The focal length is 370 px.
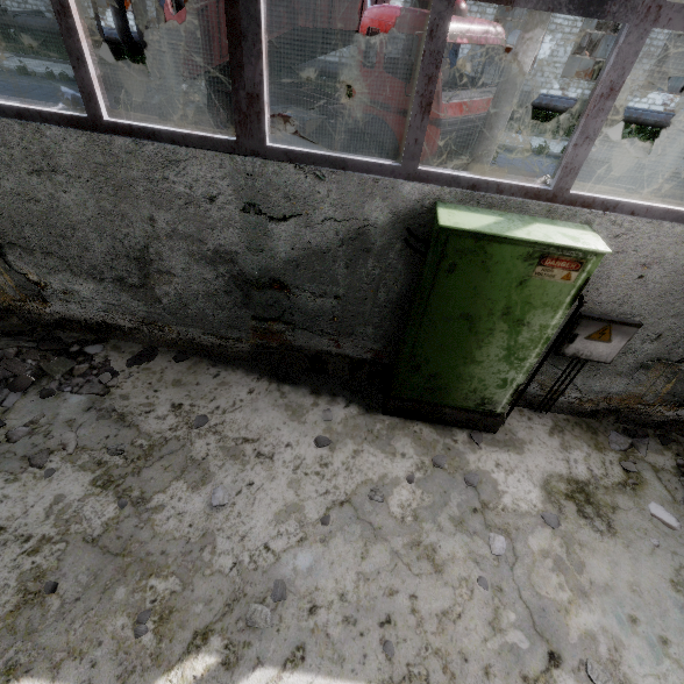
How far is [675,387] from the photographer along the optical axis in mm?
4301

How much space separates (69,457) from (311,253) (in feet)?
10.6

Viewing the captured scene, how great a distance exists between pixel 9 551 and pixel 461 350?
4.39 metres

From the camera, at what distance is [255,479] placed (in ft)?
12.6

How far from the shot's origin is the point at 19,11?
21.2m

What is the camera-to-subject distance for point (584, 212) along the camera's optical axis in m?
3.16

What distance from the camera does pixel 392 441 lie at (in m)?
4.32

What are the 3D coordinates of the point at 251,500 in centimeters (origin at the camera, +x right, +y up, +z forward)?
(-88, -157, 367)

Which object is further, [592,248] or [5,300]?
[5,300]

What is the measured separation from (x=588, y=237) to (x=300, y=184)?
2465 millimetres

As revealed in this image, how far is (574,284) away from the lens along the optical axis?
10.2ft

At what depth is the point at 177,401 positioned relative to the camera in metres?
4.45

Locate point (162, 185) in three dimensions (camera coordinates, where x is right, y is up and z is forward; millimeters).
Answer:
(-1684, 1468, 3544)

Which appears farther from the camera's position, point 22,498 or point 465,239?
point 22,498

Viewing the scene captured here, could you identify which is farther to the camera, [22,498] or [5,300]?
[5,300]

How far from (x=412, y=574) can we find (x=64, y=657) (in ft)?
8.93

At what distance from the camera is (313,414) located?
4491 millimetres

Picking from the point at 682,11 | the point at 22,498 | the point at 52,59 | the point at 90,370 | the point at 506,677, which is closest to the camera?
the point at 682,11

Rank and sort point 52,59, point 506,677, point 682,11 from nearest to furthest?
point 682,11, point 506,677, point 52,59

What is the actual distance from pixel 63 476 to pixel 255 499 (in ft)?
6.18

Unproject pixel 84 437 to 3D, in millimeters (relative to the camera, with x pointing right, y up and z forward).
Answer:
(-2733, -1021, 4000)

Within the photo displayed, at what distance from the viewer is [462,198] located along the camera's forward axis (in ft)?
10.6

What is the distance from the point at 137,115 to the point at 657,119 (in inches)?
910
